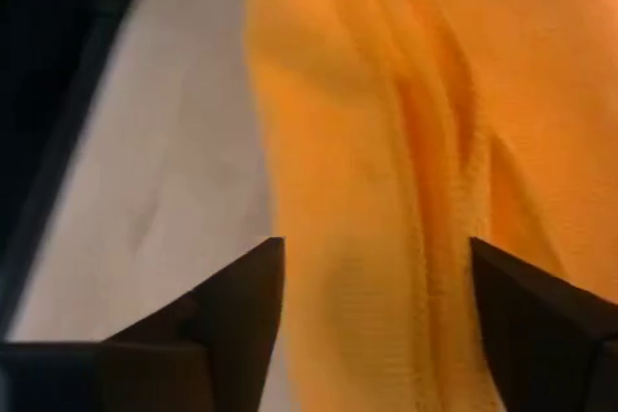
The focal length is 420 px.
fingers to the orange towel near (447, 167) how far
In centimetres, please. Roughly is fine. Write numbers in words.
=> four centimetres
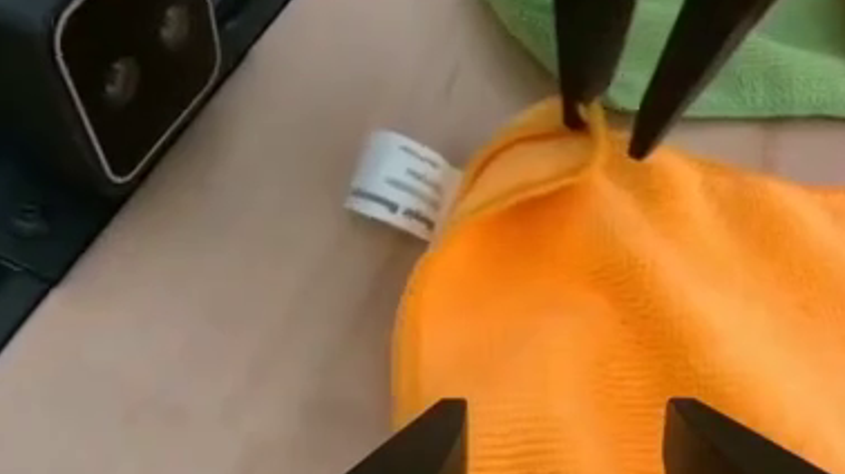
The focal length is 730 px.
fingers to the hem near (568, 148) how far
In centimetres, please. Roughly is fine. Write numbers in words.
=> eight centimetres
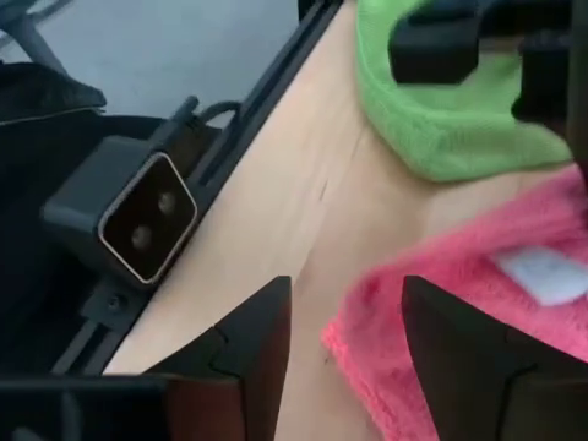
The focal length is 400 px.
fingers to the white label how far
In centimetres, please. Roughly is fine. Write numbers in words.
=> nine centimetres
